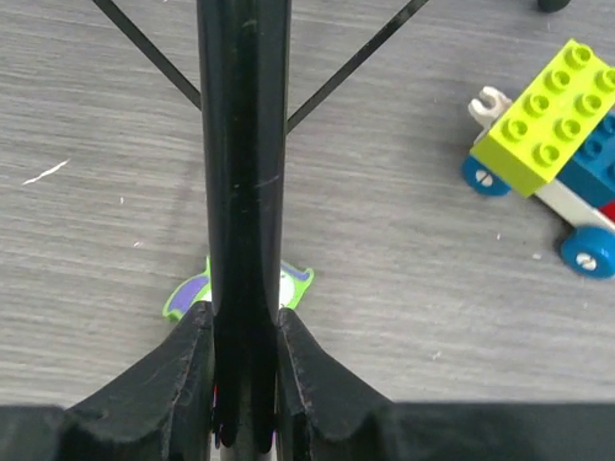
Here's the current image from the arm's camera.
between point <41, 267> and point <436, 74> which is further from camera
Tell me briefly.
Point <436, 74> is the more distant one.
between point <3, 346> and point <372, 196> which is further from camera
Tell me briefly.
Point <372, 196> is the more distant one.
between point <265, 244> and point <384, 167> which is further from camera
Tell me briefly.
Point <384, 167> is the more distant one.
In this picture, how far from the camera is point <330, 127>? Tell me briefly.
It's roughly 29.1 cm from the lens.
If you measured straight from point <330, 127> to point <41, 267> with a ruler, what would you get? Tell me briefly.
About 16.5 cm, straight-line.
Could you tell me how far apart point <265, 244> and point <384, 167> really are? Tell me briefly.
20.4 cm or so.
